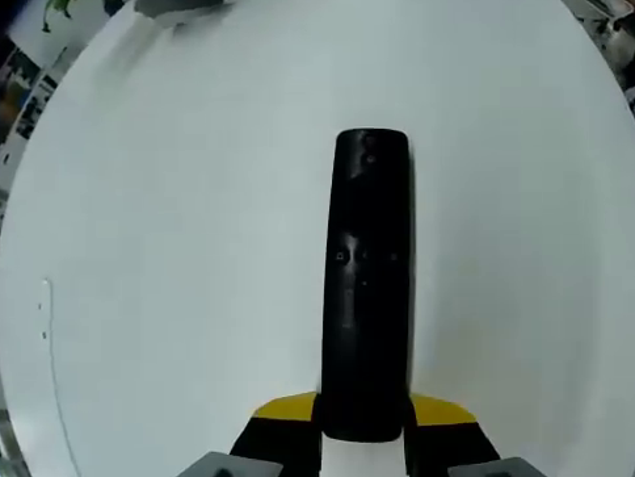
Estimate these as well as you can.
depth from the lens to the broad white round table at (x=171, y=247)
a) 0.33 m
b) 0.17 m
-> b)
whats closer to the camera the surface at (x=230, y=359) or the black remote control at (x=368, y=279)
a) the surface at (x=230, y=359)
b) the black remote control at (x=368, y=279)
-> b)
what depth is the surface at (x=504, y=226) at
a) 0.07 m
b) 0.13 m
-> b)
